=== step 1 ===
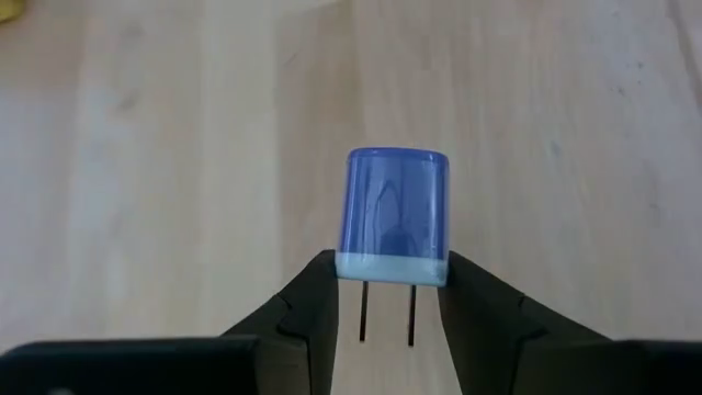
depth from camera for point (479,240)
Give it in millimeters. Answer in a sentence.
Point (479,240) lies at roughly 158 mm from the camera.
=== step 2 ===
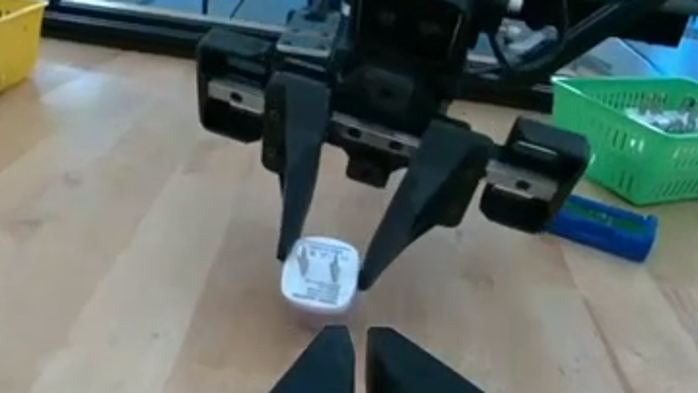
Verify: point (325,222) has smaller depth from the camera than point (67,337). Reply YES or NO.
NO.
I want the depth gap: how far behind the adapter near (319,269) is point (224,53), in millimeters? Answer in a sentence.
Point (224,53) is more remote from the camera than the adapter near (319,269) by 43 mm.
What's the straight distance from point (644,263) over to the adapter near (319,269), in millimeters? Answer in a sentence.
As the crow flies, point (644,263) to the adapter near (319,269) is 222 mm.
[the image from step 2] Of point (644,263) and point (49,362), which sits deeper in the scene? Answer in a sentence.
Comparing point (49,362) and point (644,263), the more distant object is point (644,263).
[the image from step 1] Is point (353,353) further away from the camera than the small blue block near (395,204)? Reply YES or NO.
YES.
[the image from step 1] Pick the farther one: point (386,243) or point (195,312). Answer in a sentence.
Of point (386,243) and point (195,312), the one with the larger depth is point (195,312).
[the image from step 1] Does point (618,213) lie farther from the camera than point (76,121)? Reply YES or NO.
NO.
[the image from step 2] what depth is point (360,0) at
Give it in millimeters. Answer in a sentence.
Relative to the camera, point (360,0) sits at a depth of 271 mm.
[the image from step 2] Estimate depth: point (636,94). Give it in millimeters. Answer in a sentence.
Seen from the camera, point (636,94) lies at a depth of 525 mm.
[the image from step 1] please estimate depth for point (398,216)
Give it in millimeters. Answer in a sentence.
Point (398,216) lies at roughly 84 mm from the camera.
